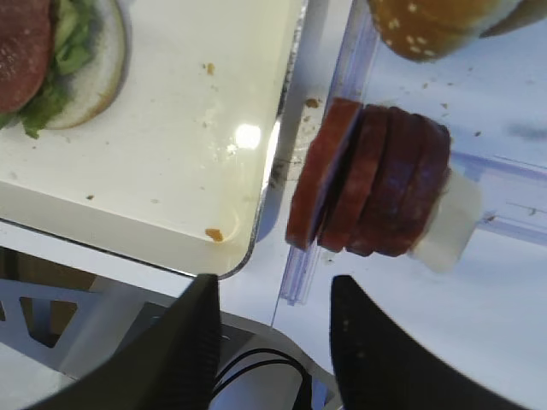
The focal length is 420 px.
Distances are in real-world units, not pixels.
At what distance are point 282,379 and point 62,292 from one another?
0.964 ft

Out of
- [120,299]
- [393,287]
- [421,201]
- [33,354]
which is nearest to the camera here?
[421,201]

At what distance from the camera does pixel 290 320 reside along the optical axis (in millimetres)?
256

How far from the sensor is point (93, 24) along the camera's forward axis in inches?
7.71

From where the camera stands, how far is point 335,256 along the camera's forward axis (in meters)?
0.234

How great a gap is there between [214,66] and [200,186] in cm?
6.6

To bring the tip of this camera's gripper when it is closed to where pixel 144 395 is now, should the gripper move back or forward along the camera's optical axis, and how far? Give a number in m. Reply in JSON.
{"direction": "back", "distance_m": 0.054}

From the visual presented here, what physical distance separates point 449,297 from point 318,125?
11.9cm

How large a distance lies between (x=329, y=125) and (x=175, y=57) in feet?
0.352

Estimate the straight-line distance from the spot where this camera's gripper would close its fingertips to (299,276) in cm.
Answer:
12.6

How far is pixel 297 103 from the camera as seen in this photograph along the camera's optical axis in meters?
0.209

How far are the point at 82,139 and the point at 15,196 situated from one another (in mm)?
58

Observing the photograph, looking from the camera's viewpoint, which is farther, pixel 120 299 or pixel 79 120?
pixel 120 299

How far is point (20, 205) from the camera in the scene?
0.806 feet

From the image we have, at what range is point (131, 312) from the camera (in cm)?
53.4

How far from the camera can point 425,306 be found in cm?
23.4

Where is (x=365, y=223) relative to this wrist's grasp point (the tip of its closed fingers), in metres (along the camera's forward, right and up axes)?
(0.041, 0.035, 0.021)

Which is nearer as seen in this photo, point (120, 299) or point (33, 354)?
point (33, 354)

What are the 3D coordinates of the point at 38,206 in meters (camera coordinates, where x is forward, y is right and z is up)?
(0.247, -0.140, -0.008)

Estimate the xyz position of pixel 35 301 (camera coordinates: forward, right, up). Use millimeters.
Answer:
(506, -289, -131)

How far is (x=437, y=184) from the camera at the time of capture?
15.6cm

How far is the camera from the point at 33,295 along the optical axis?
0.494 metres

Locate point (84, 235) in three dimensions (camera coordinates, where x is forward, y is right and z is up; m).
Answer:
(0.235, -0.107, -0.024)

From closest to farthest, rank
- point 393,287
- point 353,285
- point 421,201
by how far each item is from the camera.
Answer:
point 353,285, point 421,201, point 393,287

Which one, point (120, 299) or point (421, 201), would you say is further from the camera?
point (120, 299)

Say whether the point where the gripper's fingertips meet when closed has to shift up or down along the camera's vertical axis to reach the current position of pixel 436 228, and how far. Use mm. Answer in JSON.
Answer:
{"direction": "up", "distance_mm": 19}
